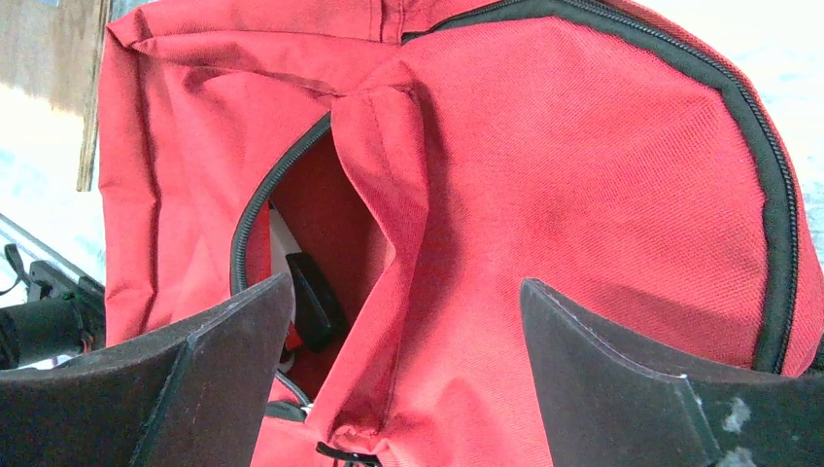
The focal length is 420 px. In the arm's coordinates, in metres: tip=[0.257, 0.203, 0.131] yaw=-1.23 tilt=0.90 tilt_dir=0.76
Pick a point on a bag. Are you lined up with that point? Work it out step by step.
Bag: at (602, 196)
Spot straight below the gripper: (488, 254)
Error right in the picture ≈ 0.060 m
Error up in the picture ≈ 0.032 m
Picture right, in the arm's axes = (cos(yaw), sin(yaw)) = (cos(-1.23), sin(-1.23)) = (0.334, -0.942)
Picture up, in the arm's axes = (-sin(yaw), cos(yaw)) = (0.942, 0.334)
Move = error right × picture right + error up × picture up = 0.060 × (0.334, -0.942) + 0.032 × (0.942, 0.334) = (0.050, -0.046) m
New position = tip + move = (0.257, 0.203) + (0.050, -0.046) = (0.307, 0.157) m
Length of the move = √(0.050² + (-0.046)²) = 0.068 m
Lined up (within 0.02 m)? 0.068 ≥ 0.02, so no
